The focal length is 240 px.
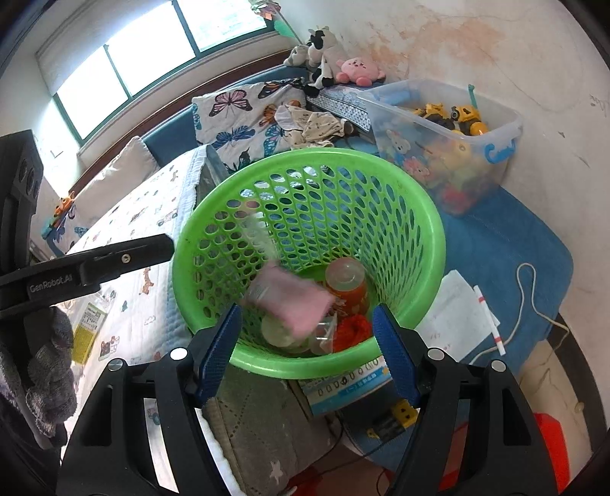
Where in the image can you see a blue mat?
(515, 244)

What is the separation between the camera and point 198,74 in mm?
1318

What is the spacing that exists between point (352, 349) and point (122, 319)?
276 millimetres

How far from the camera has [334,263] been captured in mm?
329

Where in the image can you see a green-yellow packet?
(88, 328)

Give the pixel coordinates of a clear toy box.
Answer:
(450, 145)

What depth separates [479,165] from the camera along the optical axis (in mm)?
395

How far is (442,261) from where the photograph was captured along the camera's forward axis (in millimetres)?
165

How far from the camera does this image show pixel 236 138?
100.4 cm

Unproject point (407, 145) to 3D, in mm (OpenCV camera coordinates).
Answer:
(267, -269, 544)

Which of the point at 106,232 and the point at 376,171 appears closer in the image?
the point at 376,171

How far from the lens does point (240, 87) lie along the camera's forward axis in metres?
0.946

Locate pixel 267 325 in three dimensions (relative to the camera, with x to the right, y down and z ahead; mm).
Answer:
(-50, 101, 286)

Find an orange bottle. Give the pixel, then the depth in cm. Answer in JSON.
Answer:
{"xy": [349, 284], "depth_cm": 30.7}

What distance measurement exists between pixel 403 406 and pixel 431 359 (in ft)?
1.001

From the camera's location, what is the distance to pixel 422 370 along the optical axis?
2.68 inches

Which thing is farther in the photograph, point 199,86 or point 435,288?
point 199,86

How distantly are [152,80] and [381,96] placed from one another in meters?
1.904

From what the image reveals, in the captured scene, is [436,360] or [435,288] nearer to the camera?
[436,360]

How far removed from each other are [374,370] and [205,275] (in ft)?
0.953

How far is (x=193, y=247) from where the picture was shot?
240 mm
